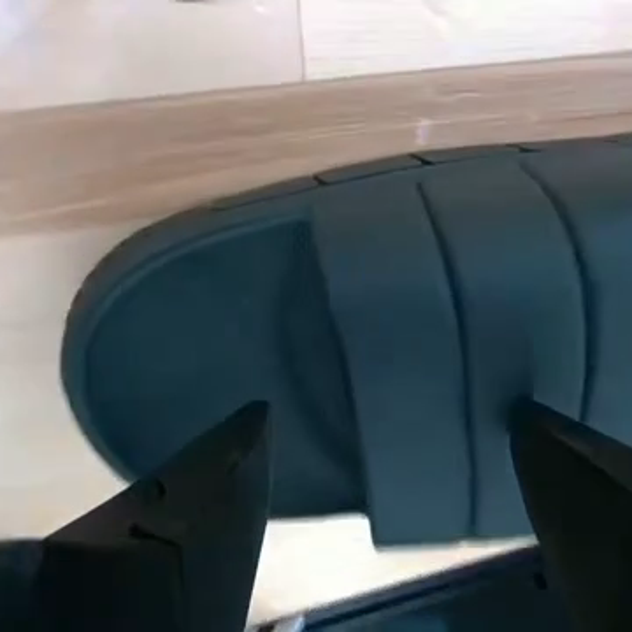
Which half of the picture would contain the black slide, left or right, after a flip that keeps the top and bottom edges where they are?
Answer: Left.
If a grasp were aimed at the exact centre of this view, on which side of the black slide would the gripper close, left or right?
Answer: Left.
